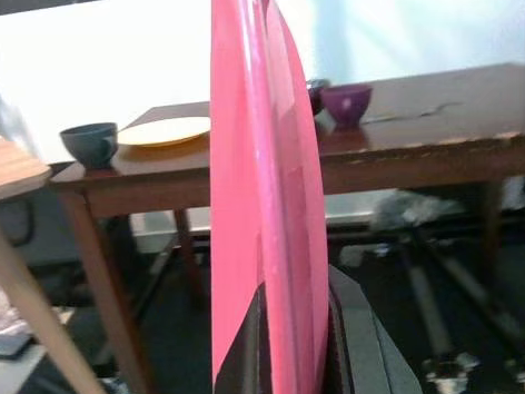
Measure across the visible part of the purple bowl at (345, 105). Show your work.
True size ≈ 7.4 cm
Opposite edges: (325, 105), (367, 105)
Size in pixels = 367 - 325 = 42 px
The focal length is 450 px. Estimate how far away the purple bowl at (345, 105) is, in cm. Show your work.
Depth = focal length * true size / size in pixels = 450 * 7.4 / 42 = 79.3 cm
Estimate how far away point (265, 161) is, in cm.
6.4
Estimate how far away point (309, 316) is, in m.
0.072
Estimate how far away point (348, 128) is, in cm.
80.3
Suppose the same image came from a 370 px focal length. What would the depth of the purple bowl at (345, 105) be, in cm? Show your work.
Depth = focal length * true size / size in pixels = 370 * 7.4 / 42 = 65.2 cm
